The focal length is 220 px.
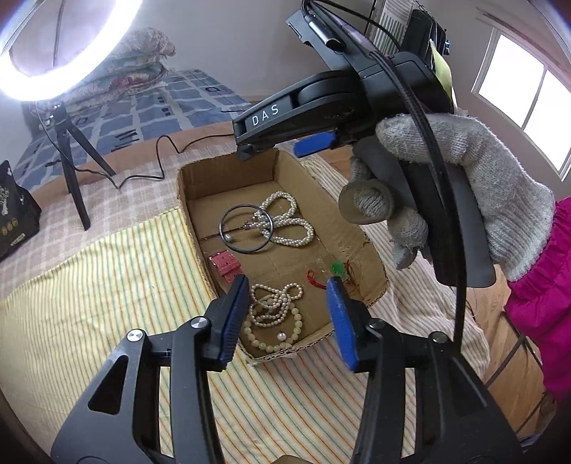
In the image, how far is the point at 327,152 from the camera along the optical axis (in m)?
1.180

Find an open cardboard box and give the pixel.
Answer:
[185, 186]

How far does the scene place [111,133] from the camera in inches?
17.68

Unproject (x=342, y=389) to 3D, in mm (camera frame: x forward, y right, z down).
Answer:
(180, 59, 175)

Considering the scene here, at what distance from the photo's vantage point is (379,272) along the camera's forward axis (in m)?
0.223

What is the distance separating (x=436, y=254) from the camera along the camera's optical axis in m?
0.106

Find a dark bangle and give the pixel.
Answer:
(246,228)

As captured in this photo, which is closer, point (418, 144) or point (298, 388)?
point (418, 144)

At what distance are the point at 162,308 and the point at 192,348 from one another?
182mm

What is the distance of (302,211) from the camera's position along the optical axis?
327mm

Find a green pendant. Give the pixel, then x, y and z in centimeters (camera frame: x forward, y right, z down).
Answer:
[335,267], at (26.9, 6.2, 5.4)

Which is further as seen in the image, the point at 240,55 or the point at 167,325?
the point at 240,55

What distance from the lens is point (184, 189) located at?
28.9 centimetres

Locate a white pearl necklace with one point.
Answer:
[285,221]

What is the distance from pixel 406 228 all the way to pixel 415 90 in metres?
0.074

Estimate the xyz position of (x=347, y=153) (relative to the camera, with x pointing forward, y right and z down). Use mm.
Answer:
(1230, 364, -426)

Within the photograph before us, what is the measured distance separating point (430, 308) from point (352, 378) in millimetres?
173

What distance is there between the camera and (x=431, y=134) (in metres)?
0.066

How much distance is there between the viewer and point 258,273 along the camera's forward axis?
0.833ft

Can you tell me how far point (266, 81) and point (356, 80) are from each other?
70.40 inches

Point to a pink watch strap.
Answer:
(225, 266)
